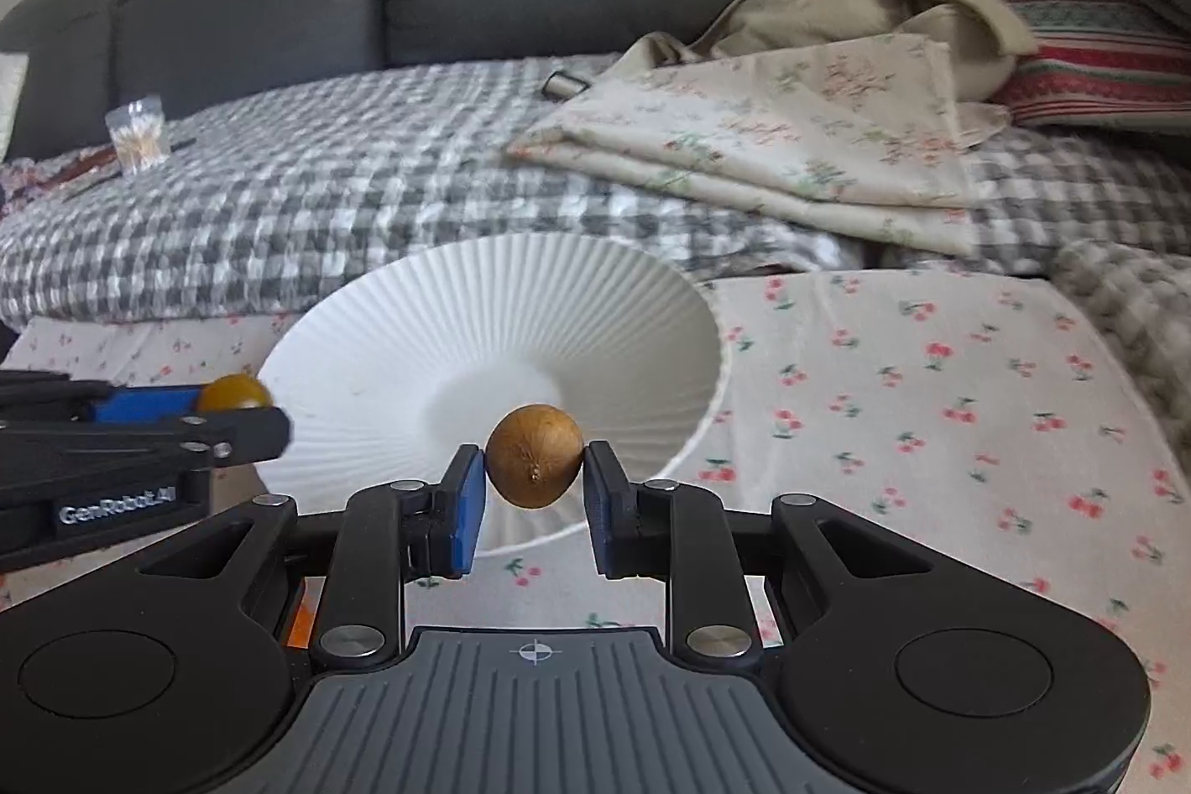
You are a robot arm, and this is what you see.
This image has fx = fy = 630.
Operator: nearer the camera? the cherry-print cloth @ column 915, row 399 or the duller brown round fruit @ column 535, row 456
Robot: the duller brown round fruit
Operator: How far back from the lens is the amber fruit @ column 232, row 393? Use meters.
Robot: 0.203 m
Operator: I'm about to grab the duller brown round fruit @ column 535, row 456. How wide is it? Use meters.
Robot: 0.024 m
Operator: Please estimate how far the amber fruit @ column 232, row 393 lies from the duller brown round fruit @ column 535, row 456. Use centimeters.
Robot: 12.8 cm
